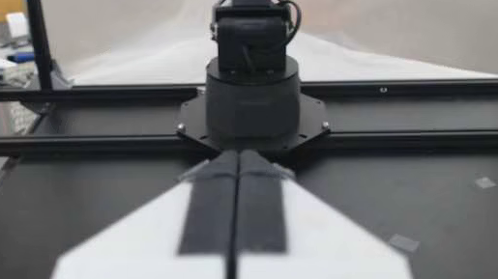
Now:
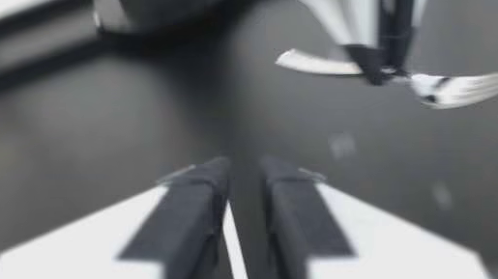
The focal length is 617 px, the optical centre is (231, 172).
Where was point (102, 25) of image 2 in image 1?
[184, 130]
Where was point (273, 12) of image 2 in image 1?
[344, 175]
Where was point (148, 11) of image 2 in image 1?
[229, 134]
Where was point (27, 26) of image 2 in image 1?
[110, 103]
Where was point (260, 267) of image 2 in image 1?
out of view
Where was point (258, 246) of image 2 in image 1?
out of view
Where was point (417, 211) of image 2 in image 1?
out of view
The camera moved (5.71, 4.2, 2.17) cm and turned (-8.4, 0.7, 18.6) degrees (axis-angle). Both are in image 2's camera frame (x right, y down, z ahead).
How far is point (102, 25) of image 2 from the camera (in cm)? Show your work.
In image 1: (184, 130)
Lens distortion: small
With the camera's turn undone = (184, 130) rotated by (8.4, -0.7, -18.6) degrees = (150, 58)
Disparity in x = 150 − 102 = 48 px
Pixels from centre = 150 − 231 = -81 px
Depth = (focal length × move right − pixels from centre × move ahead) ÷ disparity = (617 × 5.71 − (-81) × 2.17) ÷ 48 = (3523.07 − (-175.77)) ÷ 48 = 3698.84 ÷ 48 = 77.1 cm
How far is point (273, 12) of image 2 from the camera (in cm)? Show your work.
In image 1: (344, 175)
Lens distortion: small
With the camera's turn undone = (344, 175) rotated by (8.4, -0.7, -18.6) degrees = (318, 50)
Disparity in x = 318 − 273 = 45 px
Pixels from centre = 318 − 231 = 87 px
Depth = (focal length × move right − pixels from centre × move ahead) ÷ disparity = (617 × 5.71 − 87 × 2.17) ÷ 45 = (3523.07 − 188.79) ÷ 45 = 3334.28 ÷ 45 = 74.1 cm
